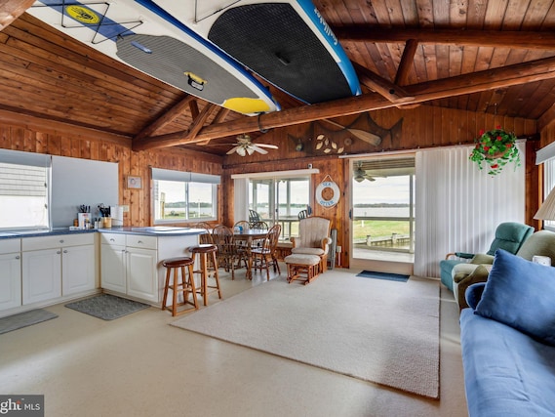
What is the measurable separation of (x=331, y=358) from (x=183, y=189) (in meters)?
4.97

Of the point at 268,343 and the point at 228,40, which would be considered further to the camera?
the point at 268,343

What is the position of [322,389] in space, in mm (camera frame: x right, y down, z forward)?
(315, 1255, 1938)

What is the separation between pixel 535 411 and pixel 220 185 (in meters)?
6.67

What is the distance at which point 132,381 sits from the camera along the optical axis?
2.08 m

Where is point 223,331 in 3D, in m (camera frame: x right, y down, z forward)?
(-0.53, 1.23, 2.82)

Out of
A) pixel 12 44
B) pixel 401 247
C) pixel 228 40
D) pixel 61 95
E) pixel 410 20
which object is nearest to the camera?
pixel 228 40

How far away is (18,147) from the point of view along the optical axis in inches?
155

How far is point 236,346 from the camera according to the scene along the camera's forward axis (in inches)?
101

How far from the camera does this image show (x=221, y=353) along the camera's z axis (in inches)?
96.4

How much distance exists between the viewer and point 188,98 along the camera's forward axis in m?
4.65

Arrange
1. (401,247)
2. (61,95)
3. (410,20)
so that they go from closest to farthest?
(410,20)
(61,95)
(401,247)

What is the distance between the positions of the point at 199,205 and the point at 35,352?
4.30 m

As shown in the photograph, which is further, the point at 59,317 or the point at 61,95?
the point at 61,95

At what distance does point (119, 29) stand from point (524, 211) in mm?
5250

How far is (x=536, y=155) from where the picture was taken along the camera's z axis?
371cm

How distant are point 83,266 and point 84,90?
242 centimetres

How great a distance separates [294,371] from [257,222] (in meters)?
4.34

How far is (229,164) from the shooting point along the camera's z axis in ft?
23.1

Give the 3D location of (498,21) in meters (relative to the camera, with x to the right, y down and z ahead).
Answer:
(1.80, -1.51, 2.21)

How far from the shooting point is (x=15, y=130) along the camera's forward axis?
3906 mm

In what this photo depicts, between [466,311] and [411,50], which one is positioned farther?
[411,50]

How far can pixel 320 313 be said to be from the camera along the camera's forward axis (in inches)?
127
